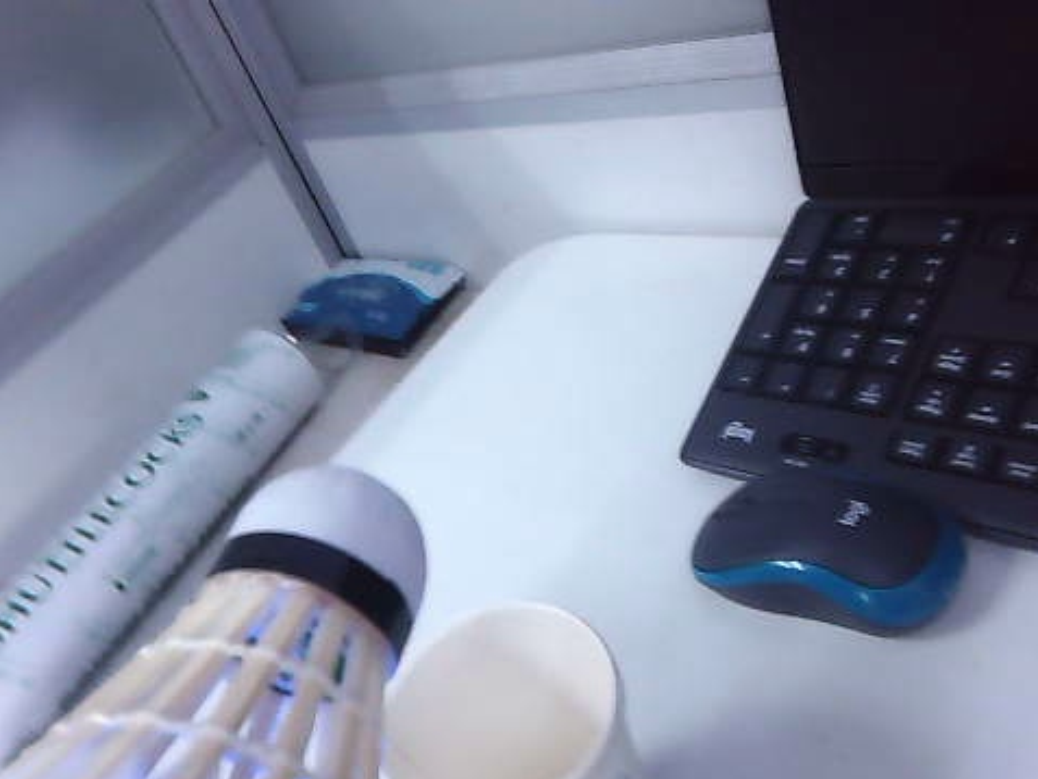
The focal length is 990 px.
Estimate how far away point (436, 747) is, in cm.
30.1
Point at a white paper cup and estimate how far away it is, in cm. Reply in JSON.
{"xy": [510, 751], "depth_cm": 30.2}
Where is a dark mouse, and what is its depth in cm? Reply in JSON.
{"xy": [849, 553], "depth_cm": 34.4}
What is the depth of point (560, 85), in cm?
58.3
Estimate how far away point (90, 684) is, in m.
0.60
